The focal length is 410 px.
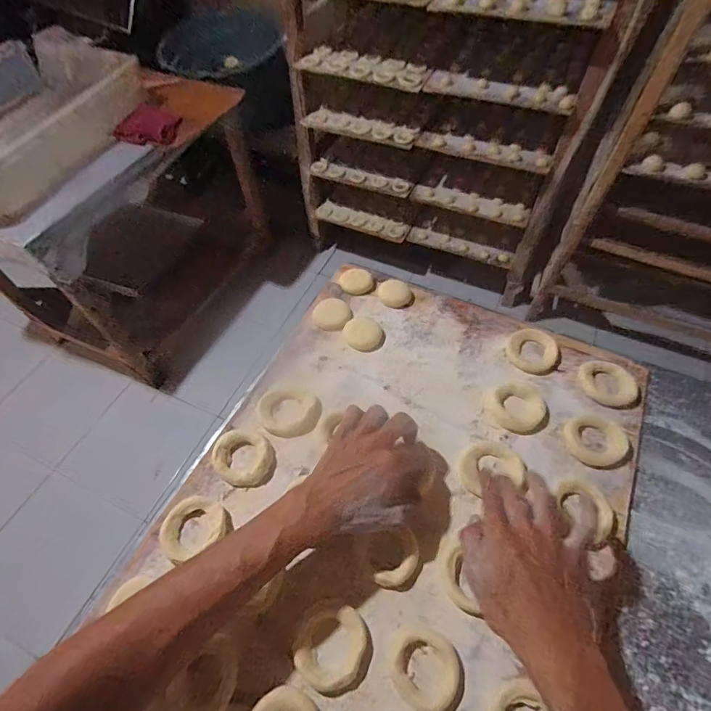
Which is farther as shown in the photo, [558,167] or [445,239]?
[445,239]

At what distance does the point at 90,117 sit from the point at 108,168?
0.544 ft

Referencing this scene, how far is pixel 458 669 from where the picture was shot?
13.62 inches

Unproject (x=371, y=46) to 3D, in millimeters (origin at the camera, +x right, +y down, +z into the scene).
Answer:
(51, -1010, 1327)

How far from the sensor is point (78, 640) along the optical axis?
0.917 ft

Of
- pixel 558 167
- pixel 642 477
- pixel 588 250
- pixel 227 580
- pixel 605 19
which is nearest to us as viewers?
pixel 227 580

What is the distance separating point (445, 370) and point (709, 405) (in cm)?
31.3

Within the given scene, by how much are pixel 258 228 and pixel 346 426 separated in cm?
165.9

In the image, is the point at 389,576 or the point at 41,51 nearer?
the point at 389,576

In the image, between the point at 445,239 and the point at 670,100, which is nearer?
the point at 670,100

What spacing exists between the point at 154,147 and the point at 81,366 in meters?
0.88

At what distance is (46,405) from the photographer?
1.45m

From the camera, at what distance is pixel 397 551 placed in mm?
397

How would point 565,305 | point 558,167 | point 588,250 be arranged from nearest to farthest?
point 558,167
point 588,250
point 565,305

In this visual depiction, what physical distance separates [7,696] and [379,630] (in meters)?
0.27

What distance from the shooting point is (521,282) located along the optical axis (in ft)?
5.48

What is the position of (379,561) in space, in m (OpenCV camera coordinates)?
(0.023, 0.199, 0.394)

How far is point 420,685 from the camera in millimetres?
341

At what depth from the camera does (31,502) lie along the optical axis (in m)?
1.33

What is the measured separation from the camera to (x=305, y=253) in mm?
2108

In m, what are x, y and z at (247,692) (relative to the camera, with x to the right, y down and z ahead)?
(-0.090, 0.281, 0.340)

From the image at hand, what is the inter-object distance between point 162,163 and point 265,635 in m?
1.29

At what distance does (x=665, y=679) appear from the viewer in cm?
34.7
